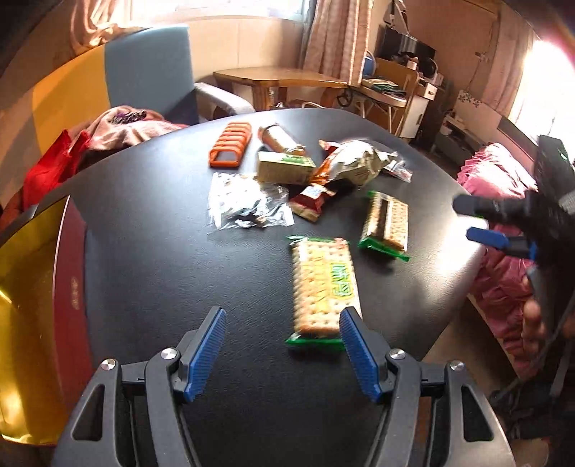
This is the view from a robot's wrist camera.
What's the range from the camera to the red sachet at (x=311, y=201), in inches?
9.8
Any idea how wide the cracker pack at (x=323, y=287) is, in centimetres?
5.4
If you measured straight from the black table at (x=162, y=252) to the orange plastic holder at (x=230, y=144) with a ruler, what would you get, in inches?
7.9
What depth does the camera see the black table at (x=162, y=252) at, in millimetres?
211
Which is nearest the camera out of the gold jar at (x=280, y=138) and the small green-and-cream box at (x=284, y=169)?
small green-and-cream box
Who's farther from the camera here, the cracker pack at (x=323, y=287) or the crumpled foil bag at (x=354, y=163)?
crumpled foil bag
